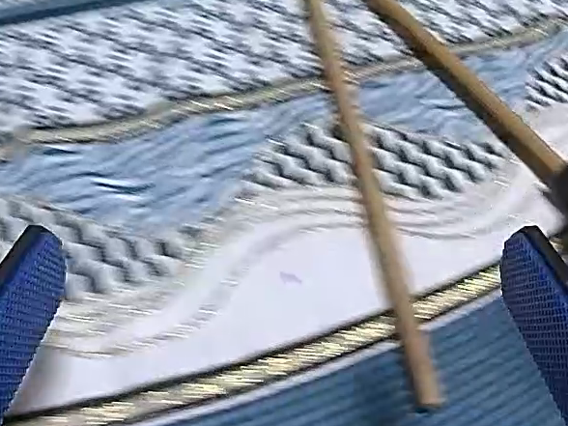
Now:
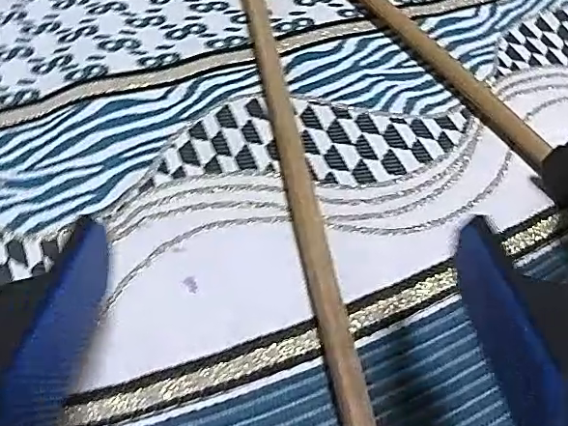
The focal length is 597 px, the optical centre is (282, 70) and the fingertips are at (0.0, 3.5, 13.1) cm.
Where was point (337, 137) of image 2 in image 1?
[399, 157]
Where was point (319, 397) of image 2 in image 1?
[395, 372]
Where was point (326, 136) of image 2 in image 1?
[390, 156]
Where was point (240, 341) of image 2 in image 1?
[330, 326]
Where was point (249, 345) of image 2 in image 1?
[339, 329]
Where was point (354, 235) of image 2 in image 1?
[418, 240]
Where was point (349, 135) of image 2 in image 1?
[409, 156]
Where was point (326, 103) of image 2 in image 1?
[389, 127]
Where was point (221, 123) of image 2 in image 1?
[302, 141]
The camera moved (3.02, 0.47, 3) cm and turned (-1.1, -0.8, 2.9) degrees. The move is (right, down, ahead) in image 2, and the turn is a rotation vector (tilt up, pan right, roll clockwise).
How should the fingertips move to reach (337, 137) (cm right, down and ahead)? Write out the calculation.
Match in image 1: (399, 157)
Lens distortion: small
Corrected for the turn = (399, 157) rotated by (1.1, 0.8, -2.9) degrees = (411, 139)
Shift in x = 411 − 337 = 74 px
Pixels from centre = 411 − 282 = 129 px
Depth = (focal length × move right − pixels from centre × move ahead) / shift = (597 × 3.02 − 129 × 3) / 74 = (1802.94 − 387) / 74 = 1415.94 / 74 = 19.1 cm
Right of the camera = (x − centre x) × depth / focal length = (337 − 282) × 19.1 / 597 = 1.8 cm
Down from the camera = (y − centre y) × depth / focal length = (137 − 70) × 19.1 / 597 = 2.1 cm
Offset = (right, down, depth) − fingertips = (1.8, 2.1, 19.1) − (0.0, 3.5, 13.1) = (1.8, -1.4, 6.0) cm
Would the fingertips close on that exact spot? no
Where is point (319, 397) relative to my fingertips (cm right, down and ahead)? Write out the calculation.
Match in image 1: (395, 372)
Lens distortion: too large to triangulate
Estimated depth ≈ 12.6 cm
Right of the camera ≈ 0.9 cm
Down from the camera ≈ 7.8 cm
Offset = (right, down, depth) − fingertips = (0.9, 7.8, 12.6) − (0.0, 3.5, 13.1) = (0.9, 4.3, -0.5) cm
Would the fingertips close on that exact spot? no
